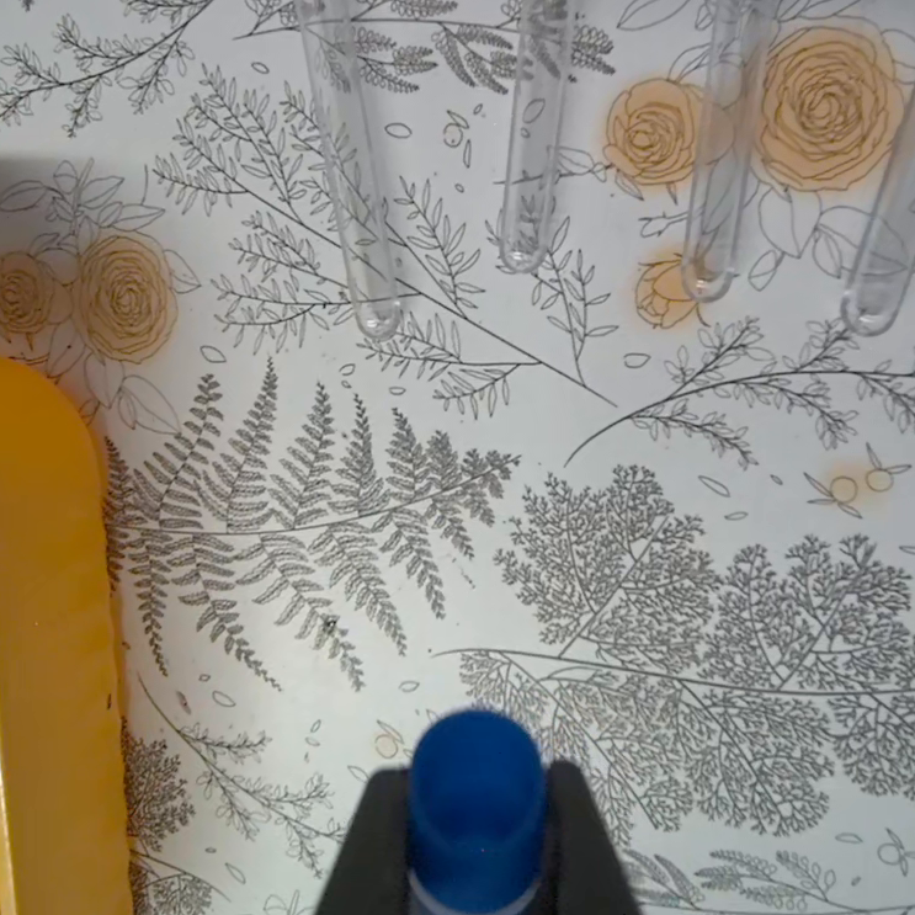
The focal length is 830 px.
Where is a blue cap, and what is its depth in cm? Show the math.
Position in the image: (480, 788)
Edges: (409, 812), (544, 812)
Size in the image = 544 − 409 = 135 px
Physical size ≈ 1.3 cm
Depth = focal length × physical size / size in the image = 830 × 1.3 / 135 = 8.0 cm
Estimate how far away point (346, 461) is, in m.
0.256
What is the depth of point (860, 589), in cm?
22.3
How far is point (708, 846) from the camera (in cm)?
24.2
